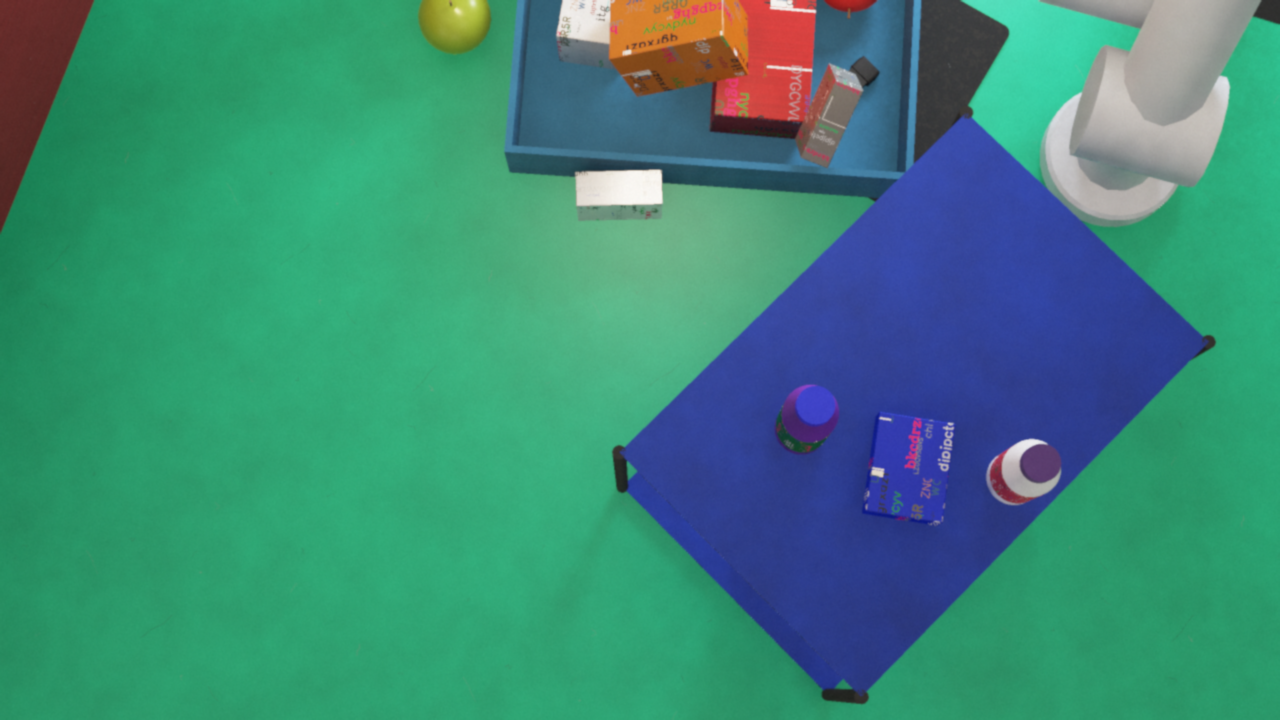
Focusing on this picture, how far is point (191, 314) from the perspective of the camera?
1864 millimetres

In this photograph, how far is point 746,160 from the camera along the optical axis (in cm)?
188.6

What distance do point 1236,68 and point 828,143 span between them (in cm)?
46.8

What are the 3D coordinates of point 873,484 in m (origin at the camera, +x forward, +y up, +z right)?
(1.522, -0.102, 0.192)

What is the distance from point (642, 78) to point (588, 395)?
1.043ft

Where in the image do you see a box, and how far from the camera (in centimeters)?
(619, 195), 182.2 centimeters

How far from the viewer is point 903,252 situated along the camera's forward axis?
158.4 centimetres

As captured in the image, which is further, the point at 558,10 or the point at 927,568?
the point at 558,10

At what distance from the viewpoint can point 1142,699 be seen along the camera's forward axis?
5.902ft

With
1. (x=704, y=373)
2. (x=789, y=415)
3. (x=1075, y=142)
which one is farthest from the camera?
(x=1075, y=142)

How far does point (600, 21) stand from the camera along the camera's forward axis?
183.1cm

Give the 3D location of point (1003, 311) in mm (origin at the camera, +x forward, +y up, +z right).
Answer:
(1575, 41, 309)

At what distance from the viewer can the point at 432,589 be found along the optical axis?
71.53 inches

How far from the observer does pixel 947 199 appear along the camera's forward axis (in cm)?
159.2

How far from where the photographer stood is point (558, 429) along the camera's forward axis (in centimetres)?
184.4

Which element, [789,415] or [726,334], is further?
[726,334]

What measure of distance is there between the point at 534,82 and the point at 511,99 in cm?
8.5

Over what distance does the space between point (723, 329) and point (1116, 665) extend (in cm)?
50.6
